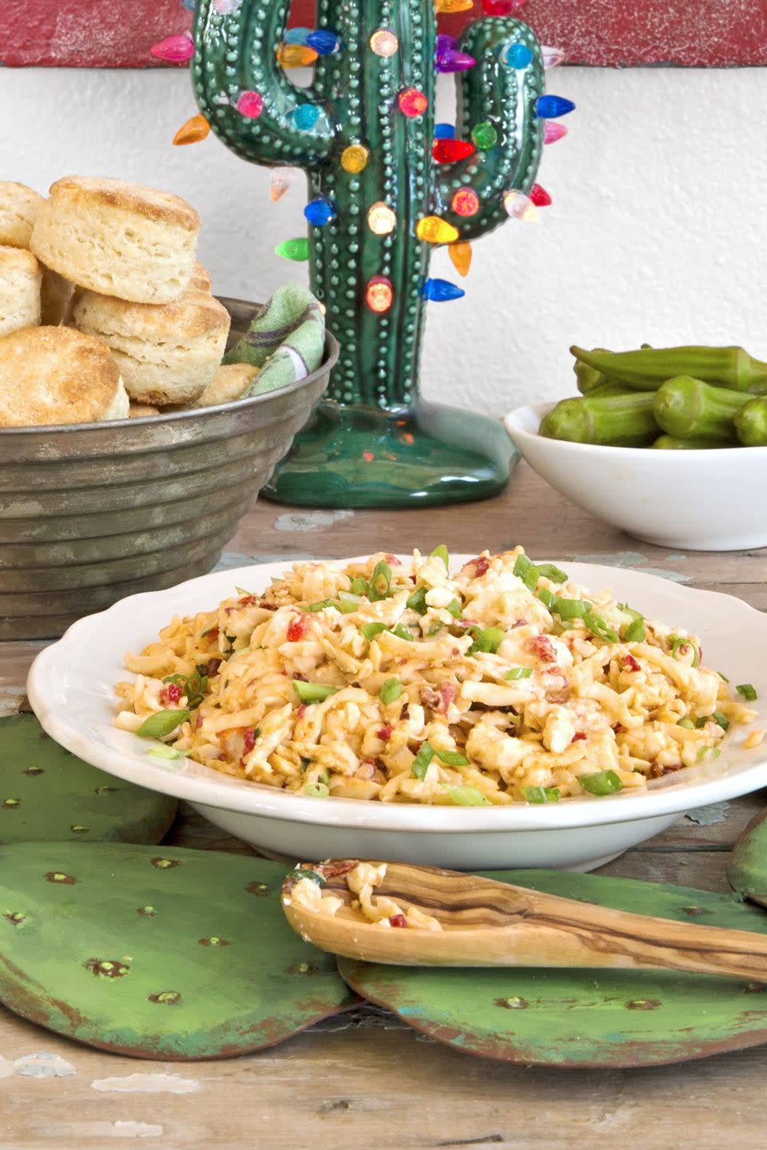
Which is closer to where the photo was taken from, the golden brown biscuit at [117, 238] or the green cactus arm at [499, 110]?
the golden brown biscuit
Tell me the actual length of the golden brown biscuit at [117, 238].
about 2.6 inches
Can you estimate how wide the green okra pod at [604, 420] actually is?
about 0.9 inches
